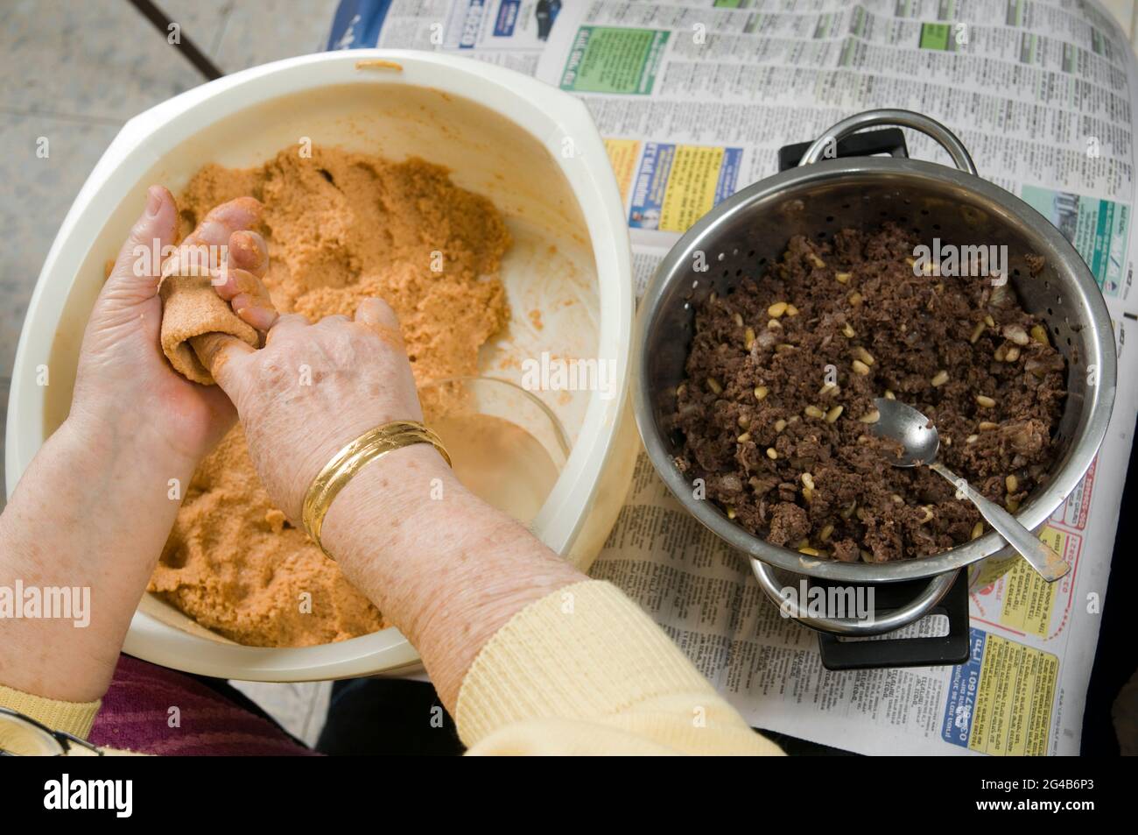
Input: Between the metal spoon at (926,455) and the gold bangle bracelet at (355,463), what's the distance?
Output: 28.2 cm
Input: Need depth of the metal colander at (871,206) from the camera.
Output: 65.3 cm
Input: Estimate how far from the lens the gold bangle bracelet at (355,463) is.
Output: 56.7 cm
